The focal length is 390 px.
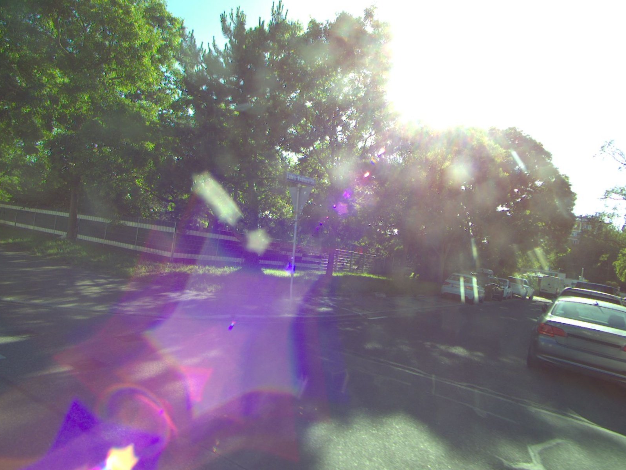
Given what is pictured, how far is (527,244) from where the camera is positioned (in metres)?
34.3

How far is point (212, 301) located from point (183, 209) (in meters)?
4.42

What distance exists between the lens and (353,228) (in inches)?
803

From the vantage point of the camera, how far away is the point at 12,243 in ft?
45.2

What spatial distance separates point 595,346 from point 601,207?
103 feet

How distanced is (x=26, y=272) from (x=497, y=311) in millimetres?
18928

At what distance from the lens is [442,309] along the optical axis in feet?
51.8

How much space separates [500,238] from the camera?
34.6 m

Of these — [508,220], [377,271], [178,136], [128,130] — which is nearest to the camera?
[178,136]

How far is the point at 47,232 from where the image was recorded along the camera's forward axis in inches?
852

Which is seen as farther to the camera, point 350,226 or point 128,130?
point 350,226

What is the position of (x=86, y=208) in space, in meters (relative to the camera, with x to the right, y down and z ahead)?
(-11.55, -1.28, 19.41)

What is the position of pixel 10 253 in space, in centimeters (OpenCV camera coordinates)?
(-917, 56, 1146)

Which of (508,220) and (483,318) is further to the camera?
(508,220)

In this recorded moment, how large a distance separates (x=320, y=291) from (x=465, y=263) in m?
25.6

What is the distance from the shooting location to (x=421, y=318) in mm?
12080

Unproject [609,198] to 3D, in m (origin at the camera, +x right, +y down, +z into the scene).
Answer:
(22.09, -2.57, 29.45)

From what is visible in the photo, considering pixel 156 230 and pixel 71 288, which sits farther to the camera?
pixel 156 230

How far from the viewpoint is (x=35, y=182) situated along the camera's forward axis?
21.5m

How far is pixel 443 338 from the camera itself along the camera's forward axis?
8.94 m

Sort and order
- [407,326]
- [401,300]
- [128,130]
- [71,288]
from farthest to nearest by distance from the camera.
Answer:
1. [401,300]
2. [128,130]
3. [407,326]
4. [71,288]

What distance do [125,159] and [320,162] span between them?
7.67 meters

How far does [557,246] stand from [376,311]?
119ft
